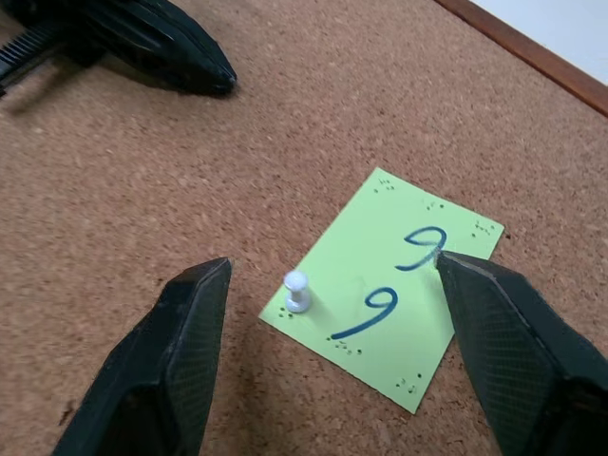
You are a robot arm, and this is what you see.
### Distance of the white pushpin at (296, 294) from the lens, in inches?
4.4 in

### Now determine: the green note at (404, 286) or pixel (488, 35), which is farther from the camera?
Pixel (488, 35)

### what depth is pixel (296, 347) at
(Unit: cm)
11.0 cm

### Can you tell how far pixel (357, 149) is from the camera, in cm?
15.8 cm

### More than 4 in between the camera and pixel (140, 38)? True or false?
True

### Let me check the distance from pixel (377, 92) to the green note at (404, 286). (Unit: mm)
103 mm

